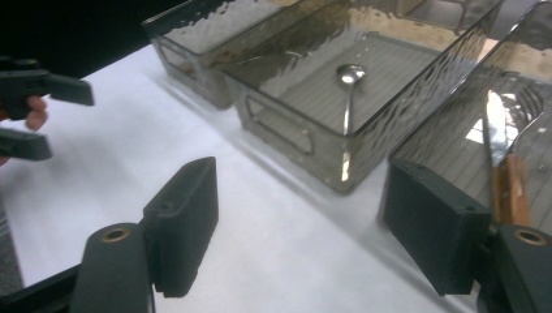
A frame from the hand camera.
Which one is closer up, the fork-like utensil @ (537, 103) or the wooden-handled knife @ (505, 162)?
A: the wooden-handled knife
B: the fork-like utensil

A

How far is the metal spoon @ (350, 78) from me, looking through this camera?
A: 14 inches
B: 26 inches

A

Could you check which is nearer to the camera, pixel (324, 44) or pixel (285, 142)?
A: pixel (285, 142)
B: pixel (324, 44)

A

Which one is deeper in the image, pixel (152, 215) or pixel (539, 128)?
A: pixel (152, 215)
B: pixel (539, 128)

B

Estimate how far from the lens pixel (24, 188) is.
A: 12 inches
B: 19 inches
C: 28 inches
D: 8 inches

A

